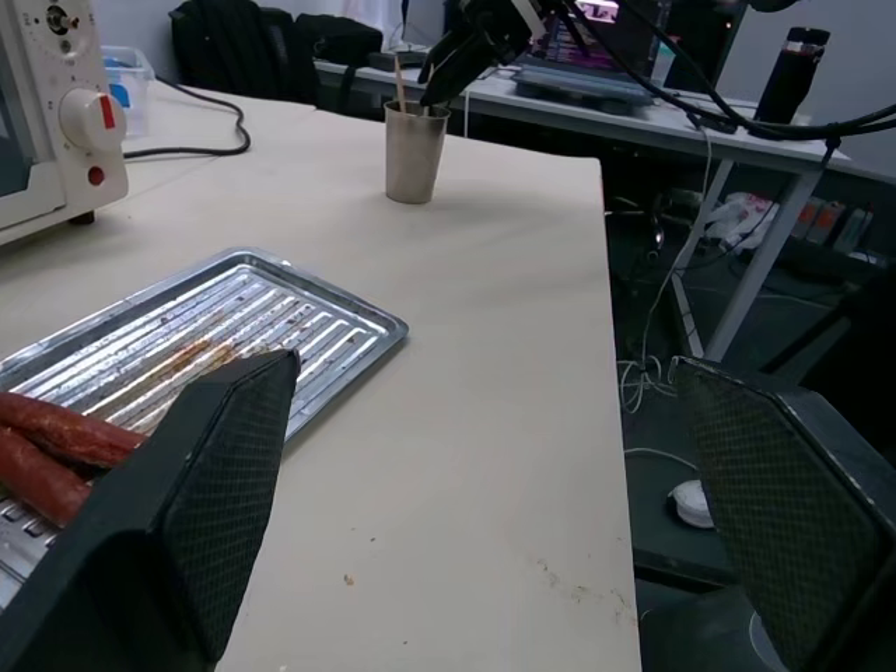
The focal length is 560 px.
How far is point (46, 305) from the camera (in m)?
0.323
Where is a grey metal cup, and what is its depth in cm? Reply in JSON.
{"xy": [415, 139], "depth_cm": 50.4}
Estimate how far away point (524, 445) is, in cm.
28.0
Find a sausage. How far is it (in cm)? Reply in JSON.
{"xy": [86, 440], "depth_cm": 22.2}
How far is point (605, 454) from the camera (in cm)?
28.4
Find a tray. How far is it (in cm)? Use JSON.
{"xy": [119, 364], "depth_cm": 28.2}
